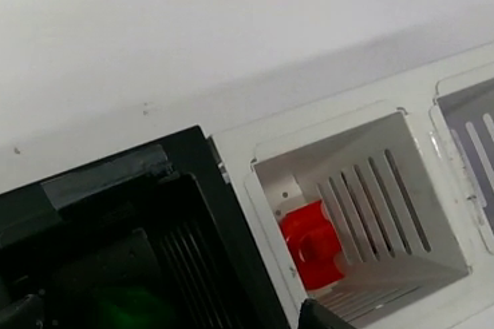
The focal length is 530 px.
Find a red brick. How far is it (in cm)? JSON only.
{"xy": [309, 245], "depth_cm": 29.9}
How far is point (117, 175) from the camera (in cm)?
18.5
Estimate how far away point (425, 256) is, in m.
0.239
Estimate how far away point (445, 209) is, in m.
0.218
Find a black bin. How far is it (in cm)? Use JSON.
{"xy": [205, 207], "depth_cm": 19.3}
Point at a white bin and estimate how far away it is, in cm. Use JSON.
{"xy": [392, 187], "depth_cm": 24.2}
